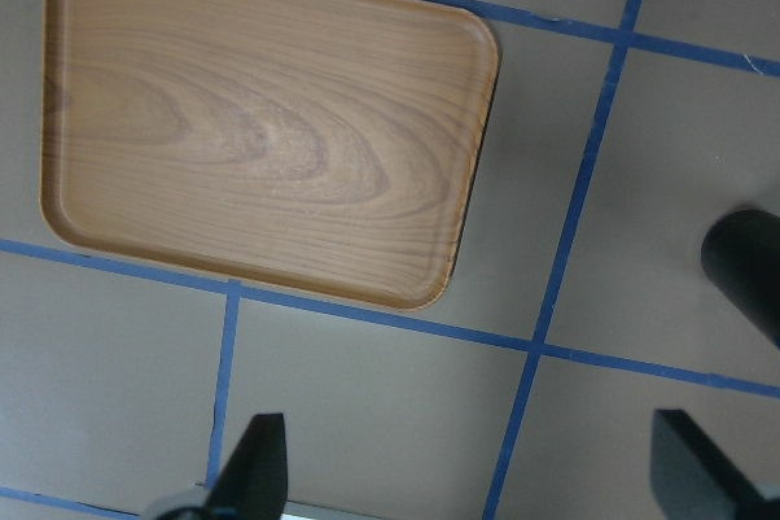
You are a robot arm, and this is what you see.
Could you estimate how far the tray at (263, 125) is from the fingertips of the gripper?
324 mm.
